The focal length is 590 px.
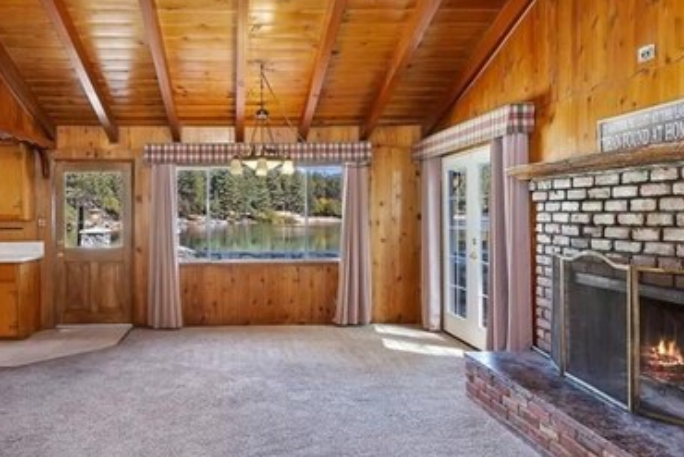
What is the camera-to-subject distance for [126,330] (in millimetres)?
6220

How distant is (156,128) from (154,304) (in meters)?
2.03

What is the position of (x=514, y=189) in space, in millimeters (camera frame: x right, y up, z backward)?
(1265, 298, -4708)

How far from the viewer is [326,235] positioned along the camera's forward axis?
7.12 metres

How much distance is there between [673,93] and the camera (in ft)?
11.1

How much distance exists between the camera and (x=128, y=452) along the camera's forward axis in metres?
3.05

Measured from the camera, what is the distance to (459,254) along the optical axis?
6.37 m

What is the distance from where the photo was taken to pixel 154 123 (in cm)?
649

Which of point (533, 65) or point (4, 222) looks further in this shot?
point (4, 222)

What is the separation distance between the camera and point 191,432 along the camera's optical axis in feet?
11.1

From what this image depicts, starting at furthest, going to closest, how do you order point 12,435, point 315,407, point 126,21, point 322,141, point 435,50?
point 322,141 > point 435,50 > point 126,21 > point 315,407 > point 12,435

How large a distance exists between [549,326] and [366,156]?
9.95 feet

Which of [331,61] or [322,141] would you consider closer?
[331,61]

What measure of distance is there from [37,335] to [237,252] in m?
2.41

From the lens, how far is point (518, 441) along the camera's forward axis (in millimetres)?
3472

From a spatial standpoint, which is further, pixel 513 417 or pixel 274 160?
pixel 274 160

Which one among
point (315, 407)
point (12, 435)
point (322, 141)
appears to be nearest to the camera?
point (12, 435)

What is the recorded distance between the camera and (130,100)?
5.94m

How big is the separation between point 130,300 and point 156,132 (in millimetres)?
1992

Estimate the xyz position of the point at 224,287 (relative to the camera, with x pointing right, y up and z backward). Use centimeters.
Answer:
(-140, -69, -679)

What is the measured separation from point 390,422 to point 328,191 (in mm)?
3780

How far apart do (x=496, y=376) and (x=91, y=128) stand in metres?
5.08

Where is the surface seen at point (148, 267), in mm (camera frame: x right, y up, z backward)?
(-2236, -449, -6520)
